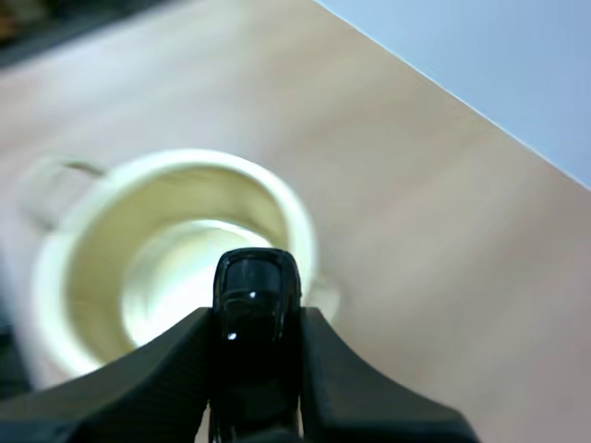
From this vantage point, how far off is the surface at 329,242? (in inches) 11.8 in.
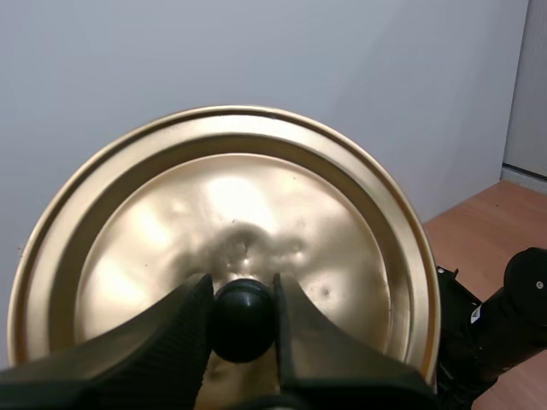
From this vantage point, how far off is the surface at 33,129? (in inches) 13.0 in.
